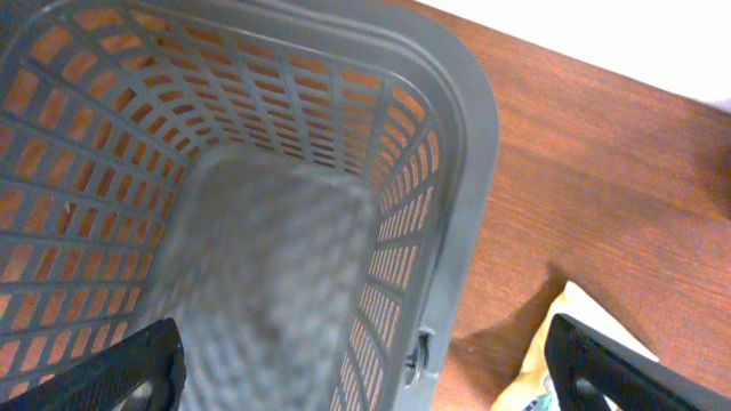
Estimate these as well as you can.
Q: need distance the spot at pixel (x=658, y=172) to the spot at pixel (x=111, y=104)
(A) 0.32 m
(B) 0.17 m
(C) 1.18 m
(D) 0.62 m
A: D
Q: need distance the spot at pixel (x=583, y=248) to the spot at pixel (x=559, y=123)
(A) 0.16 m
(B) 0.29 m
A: A
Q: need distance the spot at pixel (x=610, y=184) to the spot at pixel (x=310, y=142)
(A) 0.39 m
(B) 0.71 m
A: A
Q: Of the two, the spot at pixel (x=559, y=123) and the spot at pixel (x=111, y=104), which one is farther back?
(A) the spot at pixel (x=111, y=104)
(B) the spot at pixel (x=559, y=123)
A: B
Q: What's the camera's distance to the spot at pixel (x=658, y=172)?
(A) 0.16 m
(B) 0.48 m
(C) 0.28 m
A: B
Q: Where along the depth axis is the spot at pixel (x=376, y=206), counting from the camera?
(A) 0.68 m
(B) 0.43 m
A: B
